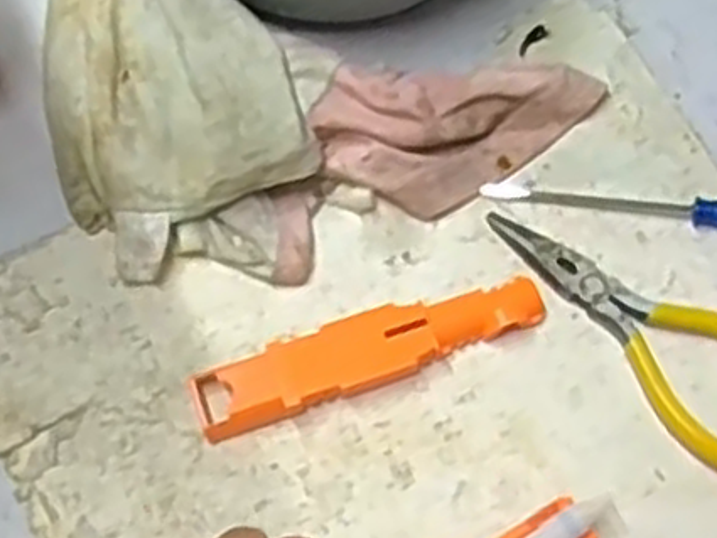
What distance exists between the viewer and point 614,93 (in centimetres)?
42.6

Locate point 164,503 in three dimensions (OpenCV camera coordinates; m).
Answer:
(-0.062, 0.075, 0.373)

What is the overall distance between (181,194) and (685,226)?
0.176 m

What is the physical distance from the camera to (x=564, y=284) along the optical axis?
39.3cm

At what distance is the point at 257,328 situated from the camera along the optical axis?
39.6 centimetres

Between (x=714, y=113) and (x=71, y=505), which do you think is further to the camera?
(x=714, y=113)

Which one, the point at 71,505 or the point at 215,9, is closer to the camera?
the point at 71,505

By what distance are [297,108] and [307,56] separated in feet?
0.071

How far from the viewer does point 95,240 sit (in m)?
0.408

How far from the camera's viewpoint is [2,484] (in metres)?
0.377

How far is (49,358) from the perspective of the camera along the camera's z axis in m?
0.393

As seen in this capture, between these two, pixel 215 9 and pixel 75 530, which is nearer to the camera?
pixel 75 530

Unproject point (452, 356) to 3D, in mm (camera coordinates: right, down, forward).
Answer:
(32, 30, 389)

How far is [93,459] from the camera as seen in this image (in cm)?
37.9

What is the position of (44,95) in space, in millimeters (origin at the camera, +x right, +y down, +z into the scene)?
(-114, -63, 428)

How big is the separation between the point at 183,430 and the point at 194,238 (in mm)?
67

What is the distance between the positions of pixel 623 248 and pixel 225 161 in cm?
14.1

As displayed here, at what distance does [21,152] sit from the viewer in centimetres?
42.6

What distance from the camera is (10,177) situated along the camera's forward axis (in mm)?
423

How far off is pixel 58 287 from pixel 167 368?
5.0cm

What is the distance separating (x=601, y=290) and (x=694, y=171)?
0.207 feet
